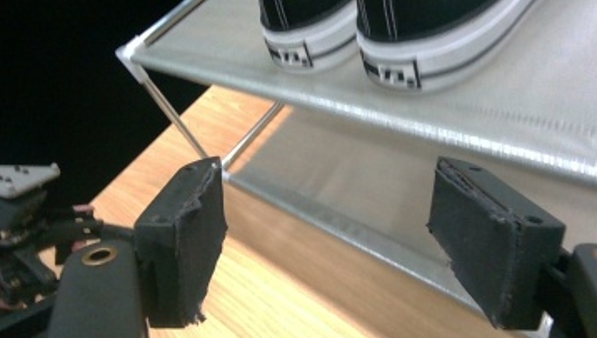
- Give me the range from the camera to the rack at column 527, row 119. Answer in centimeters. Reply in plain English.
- From the lens, the rack at column 527, row 119 is about 15.1 cm away.
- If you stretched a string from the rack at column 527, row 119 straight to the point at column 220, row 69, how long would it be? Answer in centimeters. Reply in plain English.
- The Euclidean distance from the rack at column 527, row 119 to the point at column 220, row 69 measures 18.8 cm.
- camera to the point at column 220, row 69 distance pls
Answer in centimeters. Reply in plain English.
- The distance from the camera to the point at column 220, row 69 is 25.3 cm.
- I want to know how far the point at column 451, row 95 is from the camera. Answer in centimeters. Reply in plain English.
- In camera coordinates, the point at column 451, row 95 has a depth of 17.3 cm.
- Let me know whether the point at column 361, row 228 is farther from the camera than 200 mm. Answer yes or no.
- yes
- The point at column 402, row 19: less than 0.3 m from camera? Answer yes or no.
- yes
